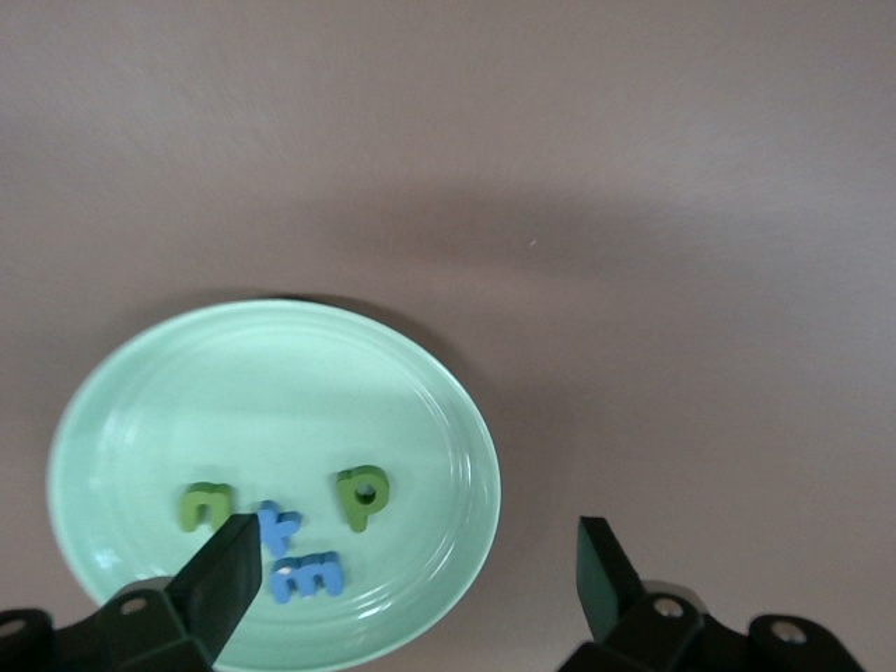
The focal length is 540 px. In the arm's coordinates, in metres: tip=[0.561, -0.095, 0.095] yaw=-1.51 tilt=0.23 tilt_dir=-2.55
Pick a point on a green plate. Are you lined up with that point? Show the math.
Green plate: at (266, 398)
Spot straight below the gripper: (404, 409)
Offset right in the image ≈ -0.065 m
Offset up in the image ≈ 0.010 m
Image right, in the arm's axes = (cos(yaw), sin(yaw)) = (cos(-1.51), sin(-1.51)) = (0.061, -0.998)
Image up, in the arm's axes = (-sin(yaw), cos(yaw)) = (0.998, 0.061)
Move = offset right · image right + offset up · image up = -0.065 · (0.061, -0.998) + 0.010 · (0.998, 0.061) = (0.006, 0.065) m
Goal = tip + move = (0.561, -0.095) + (0.006, 0.065) = (0.567, -0.030) m
Distance to move = √(0.006² + 0.065²) = 0.065 m
Lined up (within 0.02 m)? 0.065 ≥ 0.02, so no
